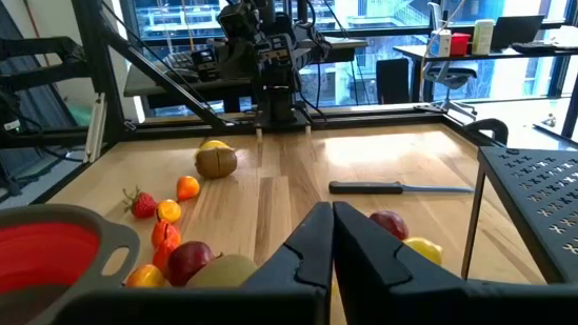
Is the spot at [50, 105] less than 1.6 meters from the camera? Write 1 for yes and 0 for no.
0
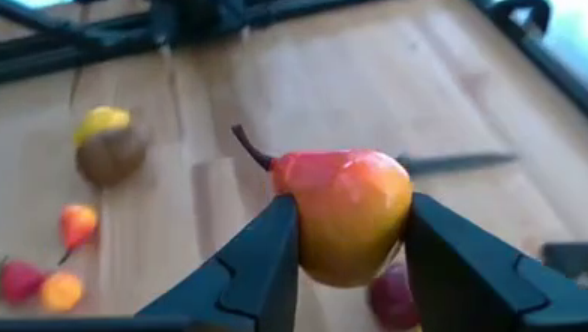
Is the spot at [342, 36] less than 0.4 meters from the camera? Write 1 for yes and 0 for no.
0
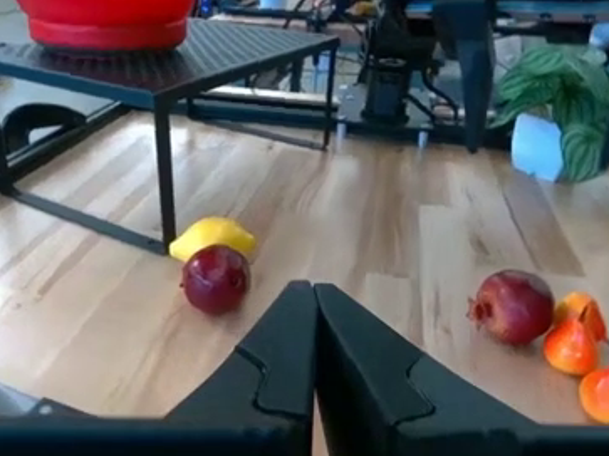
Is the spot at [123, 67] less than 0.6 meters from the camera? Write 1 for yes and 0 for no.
1
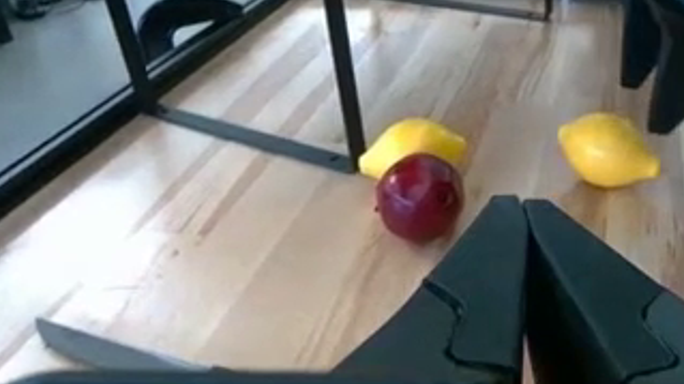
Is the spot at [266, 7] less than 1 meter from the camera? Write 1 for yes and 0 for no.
1
